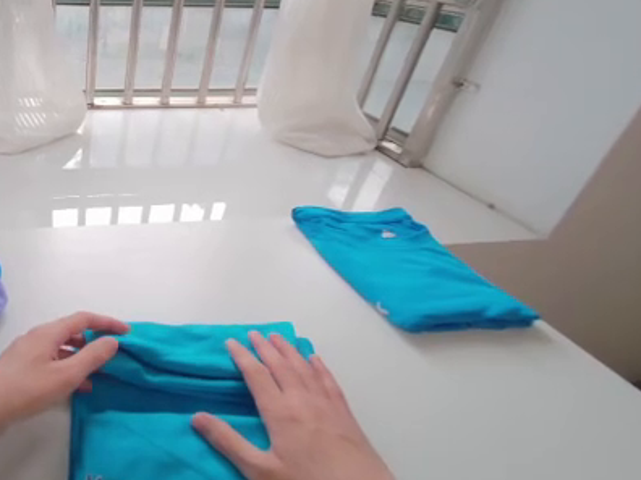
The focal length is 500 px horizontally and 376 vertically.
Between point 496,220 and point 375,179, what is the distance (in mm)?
266

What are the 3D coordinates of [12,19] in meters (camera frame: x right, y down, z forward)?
(-0.585, -0.577, 0.811)

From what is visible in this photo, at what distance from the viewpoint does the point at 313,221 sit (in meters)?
0.733

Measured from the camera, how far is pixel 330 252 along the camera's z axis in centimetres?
69.7

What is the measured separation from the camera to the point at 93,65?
1.030 m

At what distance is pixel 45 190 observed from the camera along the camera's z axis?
1294mm

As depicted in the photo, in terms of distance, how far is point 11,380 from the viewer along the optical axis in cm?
33.9

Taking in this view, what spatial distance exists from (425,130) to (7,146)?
2.751 ft

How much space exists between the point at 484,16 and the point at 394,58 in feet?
0.774

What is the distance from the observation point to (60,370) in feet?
1.195

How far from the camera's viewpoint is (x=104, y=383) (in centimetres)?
43.1

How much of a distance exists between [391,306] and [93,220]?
1.104 m

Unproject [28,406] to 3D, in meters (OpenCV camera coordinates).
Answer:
(-0.188, 0.153, 0.343)

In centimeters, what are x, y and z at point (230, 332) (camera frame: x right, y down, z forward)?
(-8.3, 11.1, 51.7)

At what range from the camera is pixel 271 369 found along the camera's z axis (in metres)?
0.482

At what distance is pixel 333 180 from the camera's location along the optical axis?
1.452m
